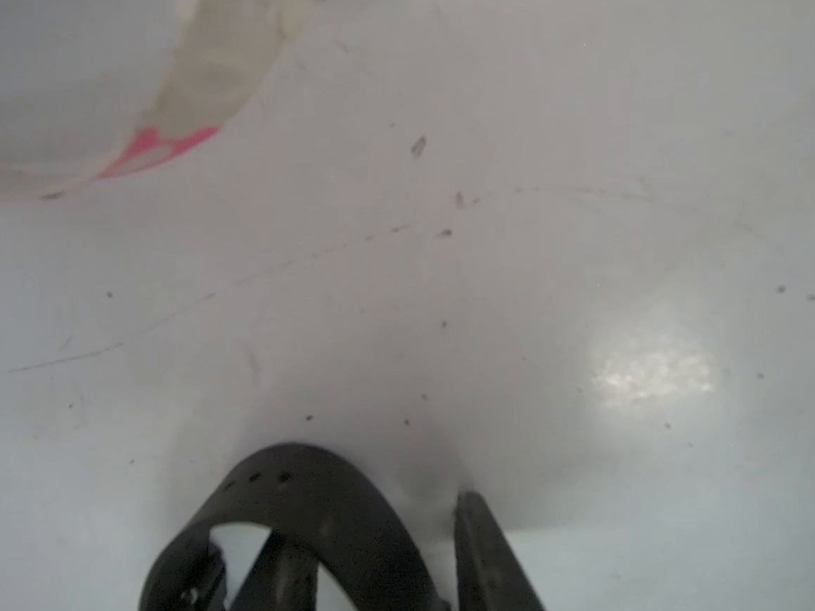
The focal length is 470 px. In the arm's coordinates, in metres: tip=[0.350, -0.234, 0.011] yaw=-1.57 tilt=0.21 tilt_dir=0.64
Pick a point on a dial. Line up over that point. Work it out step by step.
Dial: at (179, 605)
Where the gripper would land: (399, 524)
Error right in the picture ≈ -0.048 m
Error up in the picture ≈ -0.022 m
Picture right, in the arm's axes = (cos(yaw), sin(yaw)) = (cos(-1.57), sin(-1.57)) = (0.001, -1.000)
Picture up, in the arm's axes = (-sin(yaw), cos(yaw)) = (1.000, 0.001)
Move = error right × picture right + error up × picture up = -0.048 × (0.001, -1.000) + (-0.022) × (1.000, 0.001) = (-0.022, 0.048) m
New position = tip + move = (0.350, -0.234) + (-0.022, 0.048) = (0.328, -0.186) m
Distance to move = √((-0.022)² + 0.048²) = 0.053 m
Already lined up (within 0.02 m)? 0.053 ≥ 0.02, so no
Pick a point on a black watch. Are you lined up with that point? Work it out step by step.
Black watch: at (313, 503)
Where the gripper would land: (399, 524)
Error right in the picture ≈ -0.015 m
Error up in the picture ≈ 0.012 m
Picture right, in the arm's axes = (cos(yaw), sin(yaw)) = (cos(-1.57), sin(-1.57)) = (0.001, -1.000)
Picture up, in the arm's axes = (-sin(yaw), cos(yaw)) = (1.000, 0.001)
Move = error right × picture right + error up × picture up = -0.015 × (0.001, -1.000) + 0.012 × (1.000, 0.001) = (0.012, 0.015) m
New position = tip + move = (0.350, -0.234) + (0.012, 0.015) = (0.362, -0.219) m
Distance to move = √(0.012² + 0.015²) = 0.019 m
Lined up (within 0.02 m)? 0.019 < 0.02, so yes
